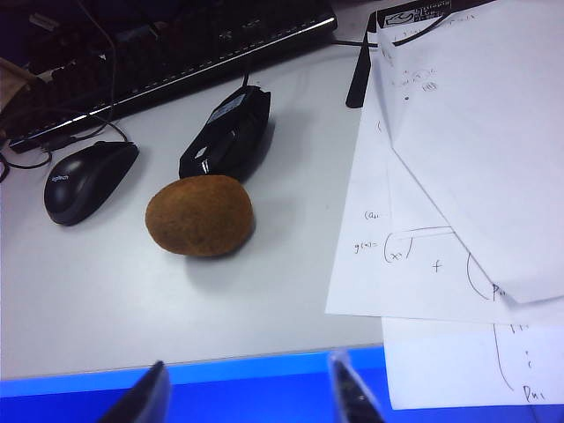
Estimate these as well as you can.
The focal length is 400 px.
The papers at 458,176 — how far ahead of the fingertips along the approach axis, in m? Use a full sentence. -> Moving straight along its axis, the tool tip reaches the level of the papers at 458,176 after 0.181 m.
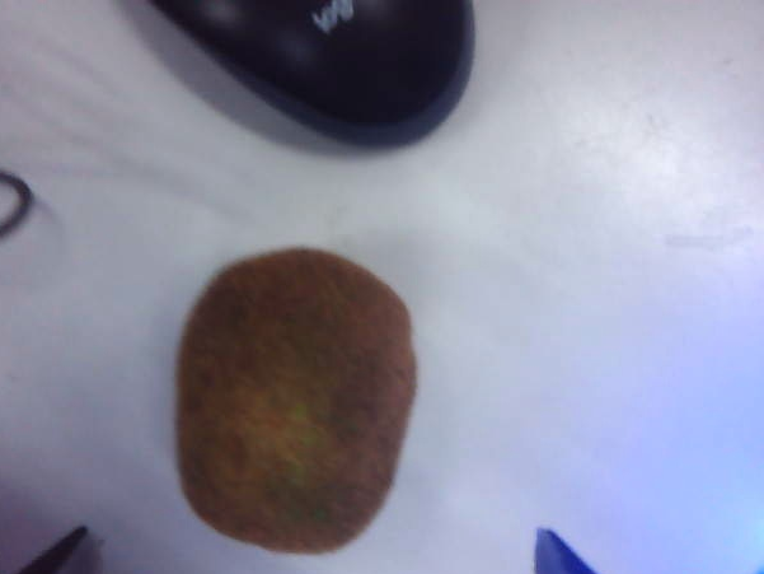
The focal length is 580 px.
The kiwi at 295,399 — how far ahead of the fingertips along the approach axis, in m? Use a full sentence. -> Moving straight along its axis, the tool tip reaches the level of the kiwi at 295,399 after 0.027 m.
